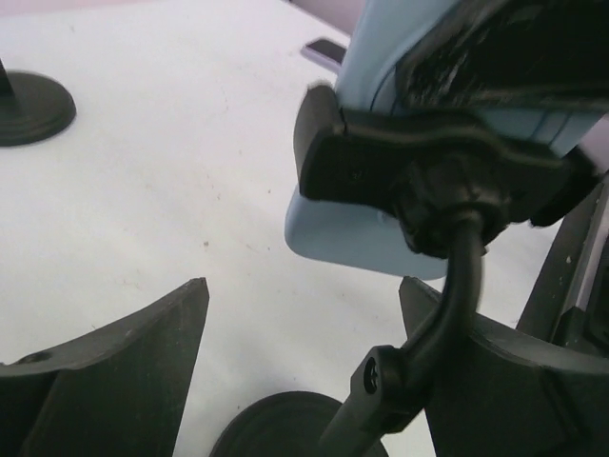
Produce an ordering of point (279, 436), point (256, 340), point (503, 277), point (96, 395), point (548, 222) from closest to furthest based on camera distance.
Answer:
1. point (96, 395)
2. point (548, 222)
3. point (279, 436)
4. point (256, 340)
5. point (503, 277)

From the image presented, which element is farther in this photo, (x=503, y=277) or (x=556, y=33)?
(x=503, y=277)

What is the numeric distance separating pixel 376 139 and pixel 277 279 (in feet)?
0.768

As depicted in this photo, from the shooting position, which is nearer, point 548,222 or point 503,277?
point 548,222

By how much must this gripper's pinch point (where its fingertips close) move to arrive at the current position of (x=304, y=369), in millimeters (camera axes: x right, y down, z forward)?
(-1, 83, 119)

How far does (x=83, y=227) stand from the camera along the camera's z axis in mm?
302

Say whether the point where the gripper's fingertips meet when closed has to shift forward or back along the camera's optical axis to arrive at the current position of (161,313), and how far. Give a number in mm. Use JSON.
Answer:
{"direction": "back", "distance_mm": 44}

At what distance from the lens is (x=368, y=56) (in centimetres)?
9.2

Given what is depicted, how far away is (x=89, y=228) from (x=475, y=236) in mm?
306

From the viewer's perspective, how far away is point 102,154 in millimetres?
360

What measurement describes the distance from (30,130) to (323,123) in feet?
1.221

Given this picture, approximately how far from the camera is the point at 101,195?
0.328 m

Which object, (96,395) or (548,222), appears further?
(548,222)

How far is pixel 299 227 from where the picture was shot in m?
0.132

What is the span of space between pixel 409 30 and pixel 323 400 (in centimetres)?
22.7

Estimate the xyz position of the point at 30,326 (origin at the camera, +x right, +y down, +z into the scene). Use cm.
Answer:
(-18.4, 6.3, 24.4)

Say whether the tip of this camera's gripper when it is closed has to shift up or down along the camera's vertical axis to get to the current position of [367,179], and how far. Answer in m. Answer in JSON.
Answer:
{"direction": "up", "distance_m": 0.032}

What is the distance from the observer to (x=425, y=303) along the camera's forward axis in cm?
11.5

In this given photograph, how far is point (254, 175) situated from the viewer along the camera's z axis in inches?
15.39

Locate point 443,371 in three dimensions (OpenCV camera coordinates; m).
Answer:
(0.035, 0.037, 0.096)

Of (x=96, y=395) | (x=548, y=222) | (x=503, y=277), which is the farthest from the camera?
(x=503, y=277)

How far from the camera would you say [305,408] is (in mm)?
242

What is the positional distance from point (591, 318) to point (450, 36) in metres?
0.386

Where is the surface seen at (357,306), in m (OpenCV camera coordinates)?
(0.042, 0.063, 0.315)

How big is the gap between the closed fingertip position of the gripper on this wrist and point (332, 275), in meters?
0.183

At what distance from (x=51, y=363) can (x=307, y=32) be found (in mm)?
715

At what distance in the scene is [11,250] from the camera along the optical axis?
27.5 centimetres
